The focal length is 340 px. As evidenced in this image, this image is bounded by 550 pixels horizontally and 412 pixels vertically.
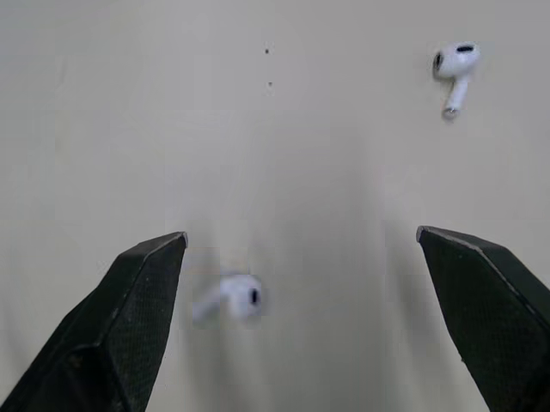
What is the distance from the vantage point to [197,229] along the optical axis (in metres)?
0.144

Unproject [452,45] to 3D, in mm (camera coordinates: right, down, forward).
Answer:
(77, -71, 146)

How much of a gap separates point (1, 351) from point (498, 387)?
17.3 cm

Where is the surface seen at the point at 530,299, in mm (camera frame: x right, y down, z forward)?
(47, 17, 61)

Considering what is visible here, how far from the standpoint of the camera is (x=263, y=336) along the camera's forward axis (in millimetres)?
145

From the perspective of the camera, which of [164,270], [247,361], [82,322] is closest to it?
[82,322]

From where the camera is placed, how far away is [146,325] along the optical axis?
0.072 meters

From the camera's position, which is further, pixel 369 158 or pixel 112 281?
pixel 369 158

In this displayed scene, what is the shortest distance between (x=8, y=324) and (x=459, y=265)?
168 mm

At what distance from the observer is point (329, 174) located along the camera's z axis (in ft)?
0.494

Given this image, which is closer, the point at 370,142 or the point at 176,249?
the point at 176,249

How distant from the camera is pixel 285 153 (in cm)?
14.9

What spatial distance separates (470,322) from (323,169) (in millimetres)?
90

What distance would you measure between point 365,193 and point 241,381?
0.098 meters

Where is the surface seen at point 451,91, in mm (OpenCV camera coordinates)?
(80, -53, 153)

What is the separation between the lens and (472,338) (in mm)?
74

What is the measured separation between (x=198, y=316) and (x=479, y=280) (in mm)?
108

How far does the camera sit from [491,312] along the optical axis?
67mm

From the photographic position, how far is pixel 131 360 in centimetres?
6.5

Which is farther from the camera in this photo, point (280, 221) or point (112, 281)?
point (280, 221)

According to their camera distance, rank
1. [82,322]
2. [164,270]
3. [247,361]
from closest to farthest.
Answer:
1. [82,322]
2. [164,270]
3. [247,361]

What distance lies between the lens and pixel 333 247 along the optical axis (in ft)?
0.491

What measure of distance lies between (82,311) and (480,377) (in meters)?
0.082
